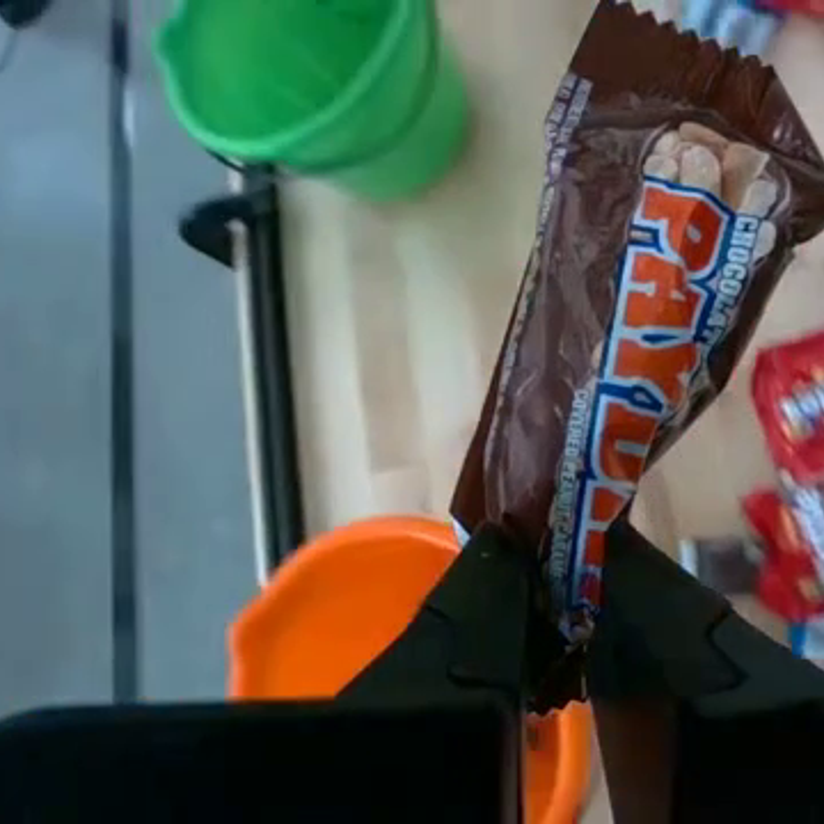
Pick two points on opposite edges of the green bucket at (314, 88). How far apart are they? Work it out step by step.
Actual size ≈ 17.2 cm
Edges: (170, 99), (465, 99)
Size in the image = 465 − 170 = 295 px
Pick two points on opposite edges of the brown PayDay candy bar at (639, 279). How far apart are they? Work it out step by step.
Actual size ≈ 6.5 cm
Edges: (520, 535), (743, 59)
Size in the image = √((743 − 520)² + (535 − 59)²) = 526 px
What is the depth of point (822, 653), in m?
0.359
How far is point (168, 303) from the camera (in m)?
1.755
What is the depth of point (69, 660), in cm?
171.3
